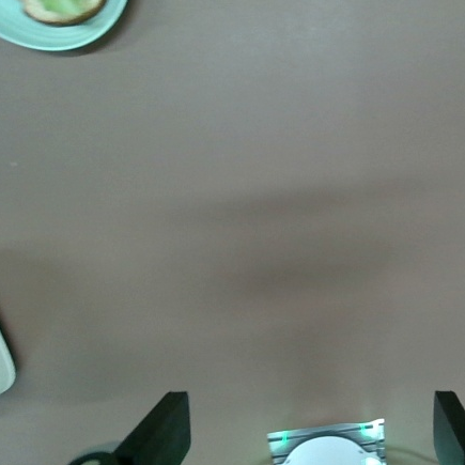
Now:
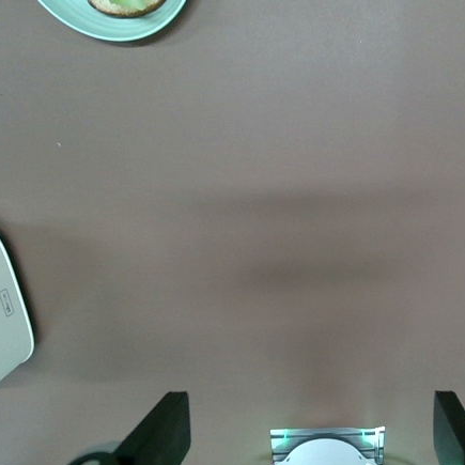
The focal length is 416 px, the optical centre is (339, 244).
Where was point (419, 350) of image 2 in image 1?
[409, 337]
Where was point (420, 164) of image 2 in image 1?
[388, 148]
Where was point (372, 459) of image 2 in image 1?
[374, 452]
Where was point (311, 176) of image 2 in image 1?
[278, 172]
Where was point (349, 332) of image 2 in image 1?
[335, 327]
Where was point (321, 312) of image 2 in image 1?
[304, 309]
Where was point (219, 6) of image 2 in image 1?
[162, 5]
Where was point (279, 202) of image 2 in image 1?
[248, 202]
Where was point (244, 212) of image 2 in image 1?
[213, 215]
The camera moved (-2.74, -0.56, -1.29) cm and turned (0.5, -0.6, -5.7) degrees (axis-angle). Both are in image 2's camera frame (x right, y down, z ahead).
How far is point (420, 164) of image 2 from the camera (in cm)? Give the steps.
Match in image 1: (388, 148)
Lens distortion: small
Corrected for the turn = (388, 148) rotated by (-0.5, 0.6, 5.7) degrees = (401, 157)
Parallax in x = 401 − 420 = -19 px
Pixels from centre = 401 − 339 = 62 px
Depth = (focal length × move right − pixels from centre × move ahead) ÷ parallax = (416 × (-2.74) − 62 × (-1.29)) ÷ (-19) = (-1139.84 − (-79.98)) ÷ (-19) = -1059.86 ÷ (-19) = 55.8 cm
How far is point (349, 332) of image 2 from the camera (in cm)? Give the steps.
Match in image 1: (335, 327)
Lens distortion: small
Corrected for the turn = (335, 327) rotated by (-0.5, 0.6, 5.7) degrees = (331, 330)
Parallax in x = 331 − 349 = -18 px
Pixels from centre = 331 − 339 = -8 px
Depth = (focal length × move right − pixels from centre × move ahead) ÷ parallax = (416 × (-2.74) − (-8) × (-1.29)) ÷ (-18) = (-1139.84 − 10.32) ÷ (-18) = -1150.16 ÷ (-18) = 63.9 cm
